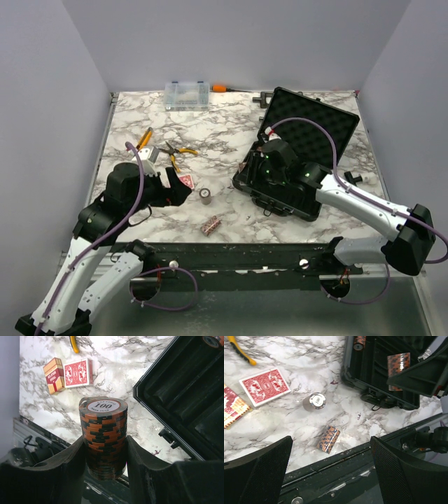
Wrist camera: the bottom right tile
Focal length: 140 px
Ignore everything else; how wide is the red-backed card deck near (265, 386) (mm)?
roughly 88 millimetres
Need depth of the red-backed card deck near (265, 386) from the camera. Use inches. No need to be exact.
That's 12 inches.
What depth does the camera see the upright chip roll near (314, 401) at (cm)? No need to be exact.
Depth: 31 centimetres.
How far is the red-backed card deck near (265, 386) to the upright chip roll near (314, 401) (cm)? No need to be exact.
Approximately 12 centimetres.
